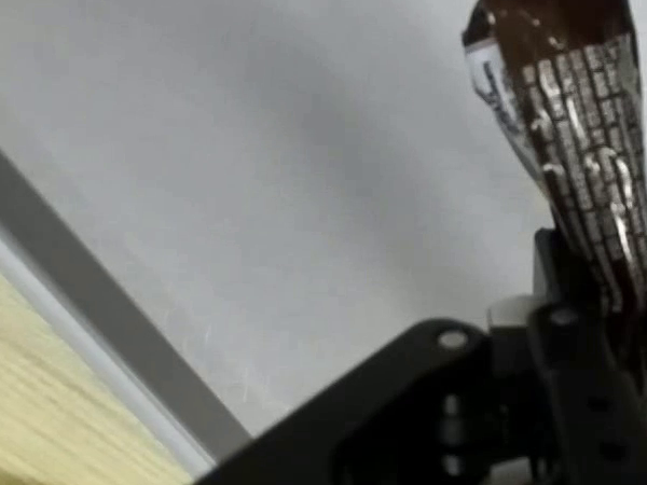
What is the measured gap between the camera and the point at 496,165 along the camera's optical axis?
0.276 m

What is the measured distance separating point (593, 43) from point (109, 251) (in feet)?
0.689

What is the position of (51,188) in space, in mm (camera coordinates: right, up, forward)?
(-92, 19, 290)

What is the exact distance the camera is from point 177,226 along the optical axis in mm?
292

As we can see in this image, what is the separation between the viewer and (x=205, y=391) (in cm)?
31.4

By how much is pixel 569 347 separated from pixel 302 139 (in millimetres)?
179

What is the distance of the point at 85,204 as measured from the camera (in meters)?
0.291

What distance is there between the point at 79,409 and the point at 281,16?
0.170 meters

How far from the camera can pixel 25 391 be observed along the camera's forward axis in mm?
323

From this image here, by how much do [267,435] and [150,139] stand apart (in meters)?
0.195

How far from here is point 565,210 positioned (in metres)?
0.136

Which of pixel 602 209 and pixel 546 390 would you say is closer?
pixel 546 390

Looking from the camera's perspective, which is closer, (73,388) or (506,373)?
(506,373)

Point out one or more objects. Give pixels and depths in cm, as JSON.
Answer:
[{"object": "dark brown shiny wrapped packet", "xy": [578, 98], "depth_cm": 13.1}]

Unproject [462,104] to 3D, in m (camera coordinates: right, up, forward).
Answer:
(0.048, 0.048, 0.269)

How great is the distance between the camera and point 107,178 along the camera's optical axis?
0.287 meters

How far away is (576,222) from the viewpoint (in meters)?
0.136

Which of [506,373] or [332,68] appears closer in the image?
[506,373]
